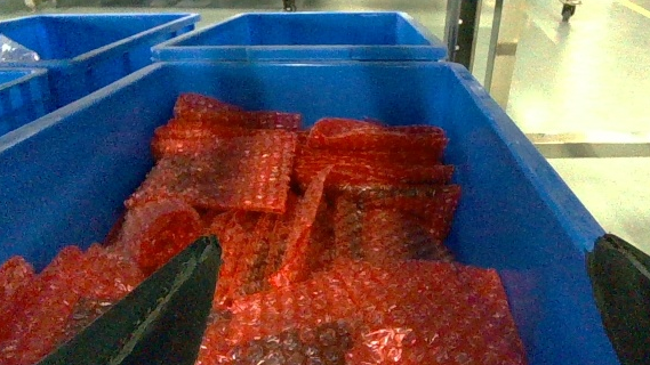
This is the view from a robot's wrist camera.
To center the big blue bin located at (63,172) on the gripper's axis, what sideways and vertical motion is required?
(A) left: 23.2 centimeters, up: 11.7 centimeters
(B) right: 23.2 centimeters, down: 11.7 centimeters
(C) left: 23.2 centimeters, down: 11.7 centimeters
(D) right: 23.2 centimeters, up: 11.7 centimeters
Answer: C
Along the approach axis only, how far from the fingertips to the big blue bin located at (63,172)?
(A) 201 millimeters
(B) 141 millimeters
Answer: A
